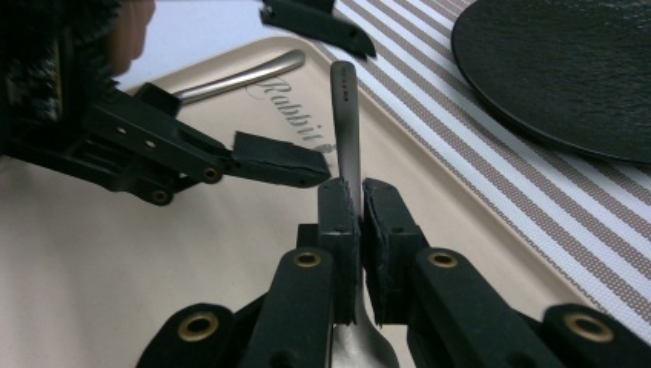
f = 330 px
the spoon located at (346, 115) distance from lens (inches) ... 4.7
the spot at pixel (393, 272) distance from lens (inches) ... 2.9
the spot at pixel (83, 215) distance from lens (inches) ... 8.1
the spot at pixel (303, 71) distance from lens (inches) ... 10.9
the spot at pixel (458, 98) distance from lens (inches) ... 10.2
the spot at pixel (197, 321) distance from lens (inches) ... 2.2
